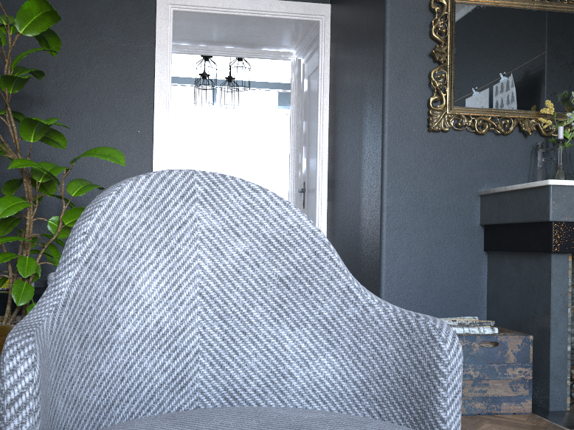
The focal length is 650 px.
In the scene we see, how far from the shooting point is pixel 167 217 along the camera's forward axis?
1097 millimetres

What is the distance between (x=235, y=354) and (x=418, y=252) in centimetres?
228

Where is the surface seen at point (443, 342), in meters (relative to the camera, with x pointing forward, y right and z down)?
(0.97, 0.23, 0.19)

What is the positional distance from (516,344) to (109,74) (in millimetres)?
2885

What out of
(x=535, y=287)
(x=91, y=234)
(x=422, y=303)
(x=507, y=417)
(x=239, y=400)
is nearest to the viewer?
(x=91, y=234)

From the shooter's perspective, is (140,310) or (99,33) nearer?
(140,310)

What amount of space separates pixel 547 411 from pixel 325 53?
262 centimetres

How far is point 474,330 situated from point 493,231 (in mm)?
605

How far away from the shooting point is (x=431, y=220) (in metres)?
3.29

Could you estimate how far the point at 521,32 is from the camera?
3.40 meters

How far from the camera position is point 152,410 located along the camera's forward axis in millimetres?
1038

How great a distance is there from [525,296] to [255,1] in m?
2.54

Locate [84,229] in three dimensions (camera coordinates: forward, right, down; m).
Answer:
(0.96, -0.30, 0.02)

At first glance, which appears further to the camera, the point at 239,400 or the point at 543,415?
the point at 543,415

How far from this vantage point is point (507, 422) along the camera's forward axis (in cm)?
258

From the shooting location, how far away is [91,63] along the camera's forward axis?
4.11 m

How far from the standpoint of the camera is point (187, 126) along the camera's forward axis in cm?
870

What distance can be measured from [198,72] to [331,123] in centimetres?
510

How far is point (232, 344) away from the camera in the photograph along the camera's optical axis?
1.11m

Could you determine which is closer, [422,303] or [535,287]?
[535,287]

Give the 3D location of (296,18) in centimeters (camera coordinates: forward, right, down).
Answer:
(437, 6, -130)

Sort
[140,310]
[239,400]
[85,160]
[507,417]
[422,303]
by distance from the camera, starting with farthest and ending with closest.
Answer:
[85,160]
[422,303]
[507,417]
[239,400]
[140,310]

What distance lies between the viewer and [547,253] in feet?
9.26
